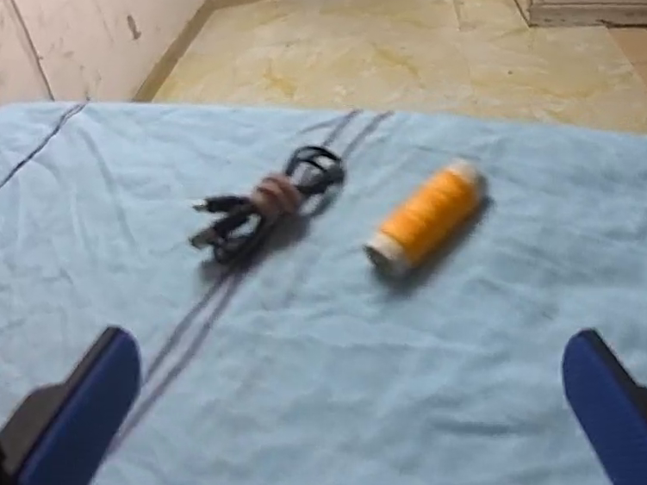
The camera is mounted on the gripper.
The width across the small orange tube at [434, 213] works out to two centimetres.
In this image, the depth of the small orange tube at [434, 213] is roughly twenty centimetres.
